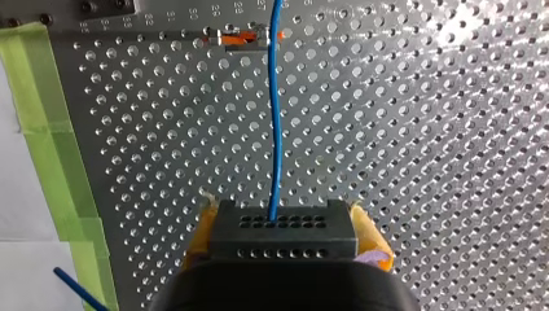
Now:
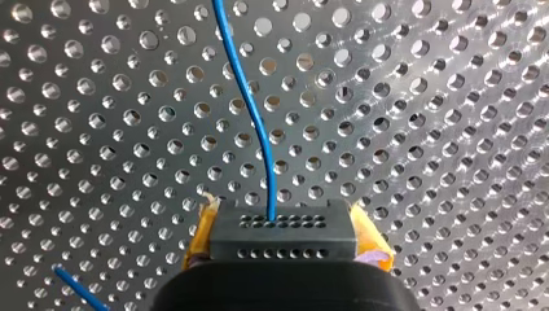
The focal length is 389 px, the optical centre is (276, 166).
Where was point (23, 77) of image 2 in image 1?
[181, 238]
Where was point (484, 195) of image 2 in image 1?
[429, 303]
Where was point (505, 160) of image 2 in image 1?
[438, 284]
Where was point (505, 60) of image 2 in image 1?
[430, 235]
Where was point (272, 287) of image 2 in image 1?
on the gripper
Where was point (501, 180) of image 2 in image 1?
[437, 295]
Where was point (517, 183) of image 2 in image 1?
[447, 297]
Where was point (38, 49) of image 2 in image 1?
[190, 225]
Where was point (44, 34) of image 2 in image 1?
[195, 219]
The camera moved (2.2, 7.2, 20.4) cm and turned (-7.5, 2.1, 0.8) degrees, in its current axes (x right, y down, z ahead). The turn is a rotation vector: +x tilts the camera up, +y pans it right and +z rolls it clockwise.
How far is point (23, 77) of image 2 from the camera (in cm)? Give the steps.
Same point in image 1: (181, 238)
Lens distortion: small
Without the rotation = (181, 238) rotated by (7.5, -2.1, -0.8) degrees = (168, 188)
Shift in x = 168 - 23 = 145 px
Pixels from centre = 168 - 276 = -108 px
Depth = (focal length * move right - pixels from centre * move ahead) / shift = (389 * 2.2 - (-108) * 20.4) / 145 = (855.8 - (-2203.2)) / 145 = 3059 / 145 = 21.1 cm
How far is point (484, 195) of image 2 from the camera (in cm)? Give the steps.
Same point in image 1: (429, 303)
Lens distortion: small
Without the rotation = (429, 303) rotated by (7.5, -2.1, -0.8) degrees = (409, 245)
Shift in x = 409 - 484 = -75 px
Pixels from centre = 409 - 276 = 133 px
Depth = (focal length * move right - pixels from centre * move ahead) / shift = (389 * 2.2 - 133 * 20.4) / (-75) = (855.8 - 2713.2) / (-75) = -1857.4 / (-75) = 24.8 cm
